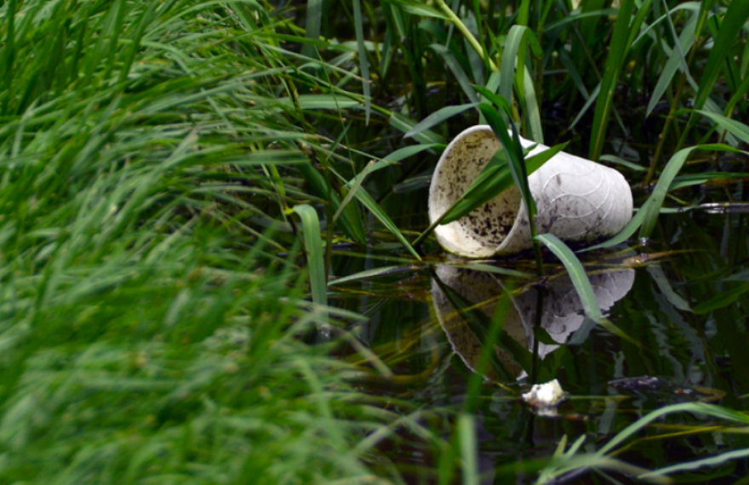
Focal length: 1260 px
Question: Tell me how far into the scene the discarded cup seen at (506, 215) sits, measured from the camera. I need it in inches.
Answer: 32.7in.

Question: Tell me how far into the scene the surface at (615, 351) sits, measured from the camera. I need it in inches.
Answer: 24.3in.

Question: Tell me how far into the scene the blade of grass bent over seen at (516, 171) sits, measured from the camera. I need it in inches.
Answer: 26.9in.

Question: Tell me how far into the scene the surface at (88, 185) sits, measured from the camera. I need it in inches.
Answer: 20.9in.

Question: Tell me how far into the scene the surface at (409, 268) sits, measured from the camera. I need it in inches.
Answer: 29.4in.

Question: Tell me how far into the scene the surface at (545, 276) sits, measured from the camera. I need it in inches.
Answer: 28.3in.

